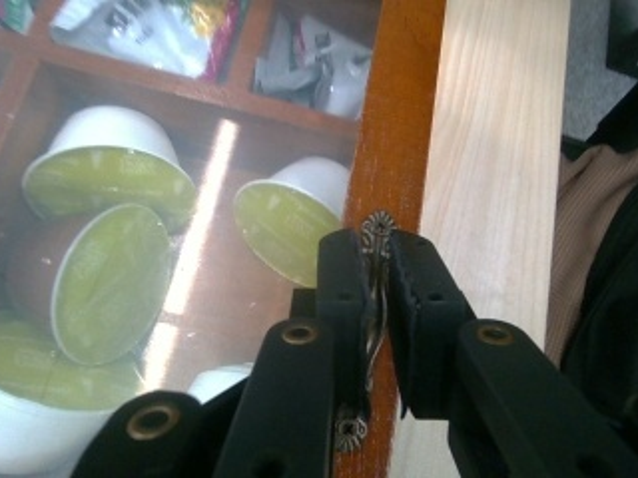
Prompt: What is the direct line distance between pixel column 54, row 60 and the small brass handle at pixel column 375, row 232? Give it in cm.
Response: About 11.6 cm.

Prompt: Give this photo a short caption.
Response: Gripper reaching for an ornate handle

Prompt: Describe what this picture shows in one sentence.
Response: A black gripper is positioned around an ornate metal handle on the wooden edge of a clear-topped compartment box holding white cups with green lids and some small packets.

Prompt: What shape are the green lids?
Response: The green lids are round.

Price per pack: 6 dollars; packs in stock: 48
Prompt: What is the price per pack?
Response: The price per pack is 6 dollars.

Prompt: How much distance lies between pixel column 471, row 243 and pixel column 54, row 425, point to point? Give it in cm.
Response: About 17.8 cm.

